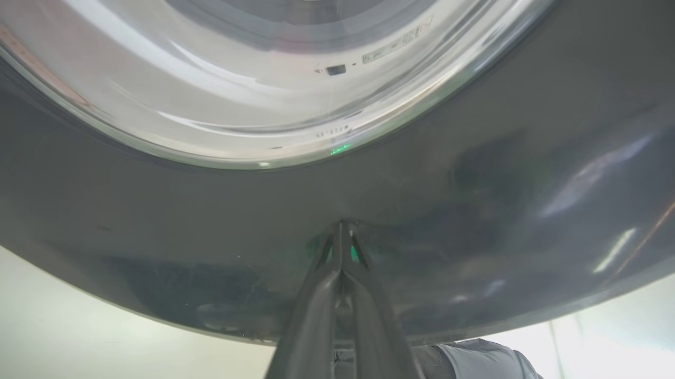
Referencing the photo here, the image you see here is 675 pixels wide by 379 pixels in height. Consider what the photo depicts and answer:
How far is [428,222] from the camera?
0.399ft

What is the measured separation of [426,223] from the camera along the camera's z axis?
12.2 centimetres
